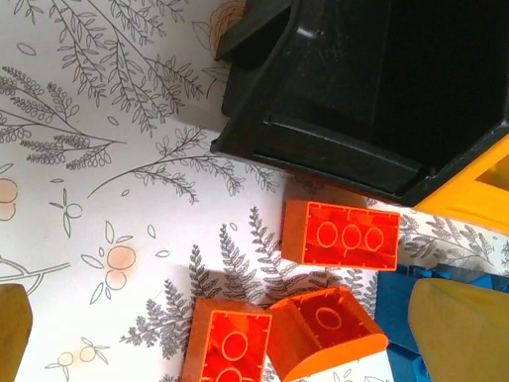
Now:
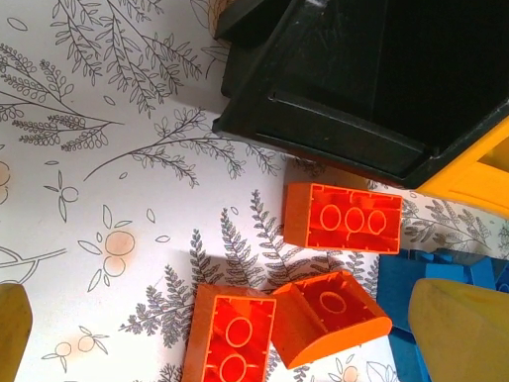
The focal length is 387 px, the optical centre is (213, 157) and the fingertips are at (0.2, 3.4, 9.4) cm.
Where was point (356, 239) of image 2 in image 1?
[354, 256]
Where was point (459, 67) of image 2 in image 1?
[456, 88]
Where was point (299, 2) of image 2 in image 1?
[290, 33]
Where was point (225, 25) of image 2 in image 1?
[225, 47]
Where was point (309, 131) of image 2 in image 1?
[305, 151]
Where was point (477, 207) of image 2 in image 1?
[477, 224]
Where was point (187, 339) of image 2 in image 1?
[185, 351]
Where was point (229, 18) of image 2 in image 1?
[229, 40]
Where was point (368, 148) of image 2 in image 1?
[365, 168]
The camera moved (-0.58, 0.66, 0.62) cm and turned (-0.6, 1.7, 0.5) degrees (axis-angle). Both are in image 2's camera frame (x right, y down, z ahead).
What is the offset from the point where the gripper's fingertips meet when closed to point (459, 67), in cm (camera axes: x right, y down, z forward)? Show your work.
Same point in image 1: (456, 88)
Lens distortion: small
Without the rotation = (456, 88) rotated by (0.6, -1.7, -0.5) degrees = (440, 83)
Disparity in x = 440 - 459 = -19 px
Pixels from centre = 440 - 213 = 227 px
Depth = (focal length × move right - pixels from centre × move ahead) / disparity = (387 × (-0.58) - 227 × 0.62) / (-19) = (-224.46 - 140.74) / (-19) = -365.2 / (-19) = 19.2 cm
Right of the camera ≈ 12.4 cm
Down from the camera ≈ -4.5 cm
Offset = (right, down, depth) - fingertips = (12.4, -4.5, 19.2) - (0.2, 3.4, 9.4) = (12.2, -7.9, 9.8) cm
If I closed now, would that point be between the fingertips? no
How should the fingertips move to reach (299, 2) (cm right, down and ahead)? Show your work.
Same point in image 1: (290, 33)
Lens distortion: small
Without the rotation = (290, 33) rotated by (0.6, -1.7, -0.5) degrees = (277, 29)
Disparity in y = 29 - 2 = 27 px
Pixels from centre = 29 - 157 = -128 px
Depth = (focal length × move down - pixels from centre × move ahead) / disparity = (387 × 0.66 - (-128) × 0.62) / 27 = (255.42 - (-79.36)) / 27 = 334.78 / 27 = 12.4 cm
Right of the camera = (x - centre x) × depth / focal length = (299 - 213) × 12.4 / 387 = 2.8 cm
Down from the camera = (y - centre y) × depth / focal length = (2 - 157) × 12.4 / 387 = -5.0 cm
Offset = (right, down, depth) - fingertips = (2.8, -5.0, 12.4) - (0.2, 3.4, 9.4) = (2.6, -8.4, 3.0) cm
If I closed now, would that point be between the fingertips? no
